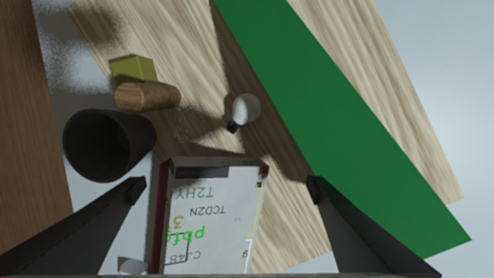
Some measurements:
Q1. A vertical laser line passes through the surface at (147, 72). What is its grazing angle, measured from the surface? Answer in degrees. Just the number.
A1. 0

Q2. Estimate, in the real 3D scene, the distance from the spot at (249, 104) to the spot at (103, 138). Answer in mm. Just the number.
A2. 149

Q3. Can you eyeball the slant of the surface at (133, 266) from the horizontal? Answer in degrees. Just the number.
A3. 90

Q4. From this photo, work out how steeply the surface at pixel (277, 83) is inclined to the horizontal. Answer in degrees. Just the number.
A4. 29

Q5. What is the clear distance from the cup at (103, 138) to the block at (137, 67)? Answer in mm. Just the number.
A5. 15

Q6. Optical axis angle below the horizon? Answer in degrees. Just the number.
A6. 77

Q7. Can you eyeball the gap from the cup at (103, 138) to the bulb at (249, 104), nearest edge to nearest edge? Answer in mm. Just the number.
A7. 72

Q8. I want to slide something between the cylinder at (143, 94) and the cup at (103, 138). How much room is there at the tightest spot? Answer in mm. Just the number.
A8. 13

